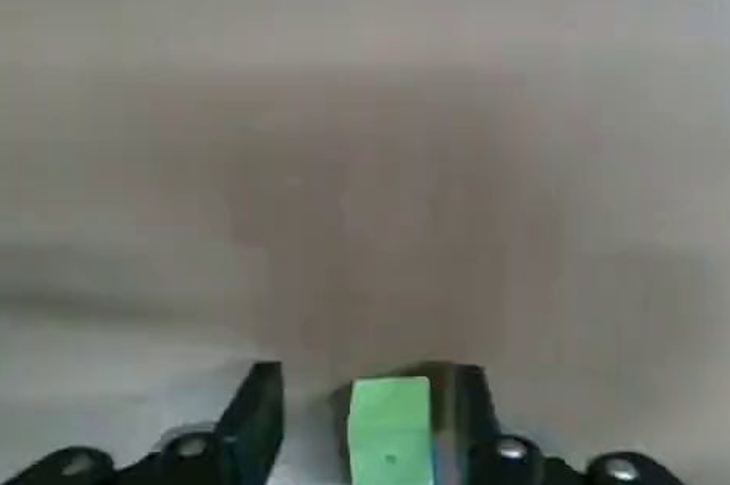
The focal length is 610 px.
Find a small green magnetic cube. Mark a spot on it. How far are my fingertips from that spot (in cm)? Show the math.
Where the fingertips would meet: at (370, 394), depth ~ 15.6 cm
Small green magnetic cube: at (391, 408), depth ~ 14.4 cm
Ahead = object depth - fingertip depth = 14.4 - 15.6 = -1.2 cm
Right of the fingertips ~ 0.6 cm
Down from the fingertips ~ -0.1 cm
Distance = sqrt(ahead**2 + right**2 + down**2) = sqrt((-1.2)**2 + 0.6**2 + (-0.1)**2) = 1.3 cm
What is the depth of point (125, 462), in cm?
16.3
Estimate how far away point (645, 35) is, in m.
0.13
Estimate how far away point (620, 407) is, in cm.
15.8
